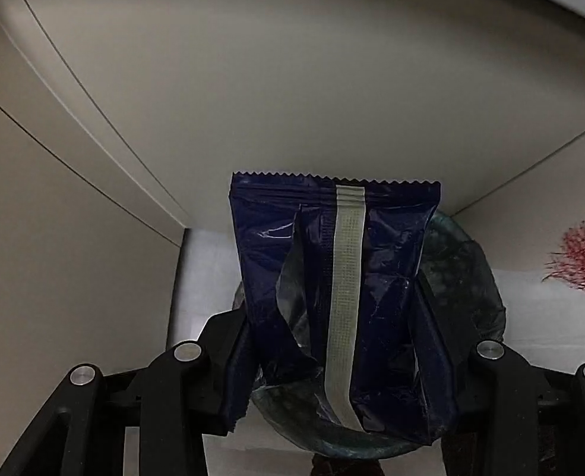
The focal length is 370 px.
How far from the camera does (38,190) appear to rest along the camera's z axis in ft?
0.904

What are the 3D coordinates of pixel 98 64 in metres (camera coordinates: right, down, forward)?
(-0.125, -0.102, 0.185)

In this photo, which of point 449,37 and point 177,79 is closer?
point 449,37

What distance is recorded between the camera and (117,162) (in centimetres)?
35.2

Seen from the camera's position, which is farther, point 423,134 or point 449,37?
point 423,134

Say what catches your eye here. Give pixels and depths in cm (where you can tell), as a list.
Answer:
- dark blue snack wrapper (341, 276): 9.3 cm
- round teal waste basket (466, 276)

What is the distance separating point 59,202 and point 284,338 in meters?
0.316

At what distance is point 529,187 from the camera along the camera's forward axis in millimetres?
266

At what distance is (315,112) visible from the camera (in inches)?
8.47

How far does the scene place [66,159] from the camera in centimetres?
28.7

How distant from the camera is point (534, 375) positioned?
6.1 cm

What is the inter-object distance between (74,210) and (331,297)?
13.40 inches

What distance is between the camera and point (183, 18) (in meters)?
0.146

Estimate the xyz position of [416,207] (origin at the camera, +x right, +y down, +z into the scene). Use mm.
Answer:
(31, -7, 88)

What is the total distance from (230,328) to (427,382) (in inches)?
2.10

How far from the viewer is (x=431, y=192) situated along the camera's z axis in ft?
0.285

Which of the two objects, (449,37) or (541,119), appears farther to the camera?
(541,119)

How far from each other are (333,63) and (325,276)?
122 mm
